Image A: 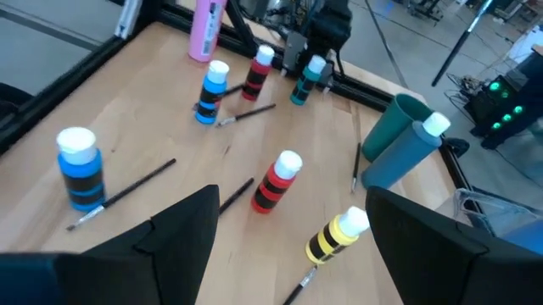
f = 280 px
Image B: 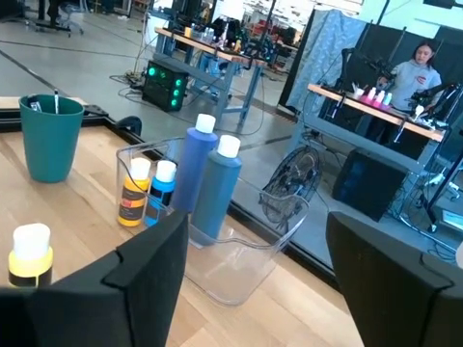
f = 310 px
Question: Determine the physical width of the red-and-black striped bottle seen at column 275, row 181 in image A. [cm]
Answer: 3.0

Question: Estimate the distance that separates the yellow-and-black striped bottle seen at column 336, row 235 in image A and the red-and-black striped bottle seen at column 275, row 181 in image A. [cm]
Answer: 9.0

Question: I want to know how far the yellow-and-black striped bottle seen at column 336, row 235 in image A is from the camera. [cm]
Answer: 30.6

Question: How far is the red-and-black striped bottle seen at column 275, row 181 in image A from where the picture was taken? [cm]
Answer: 32.4

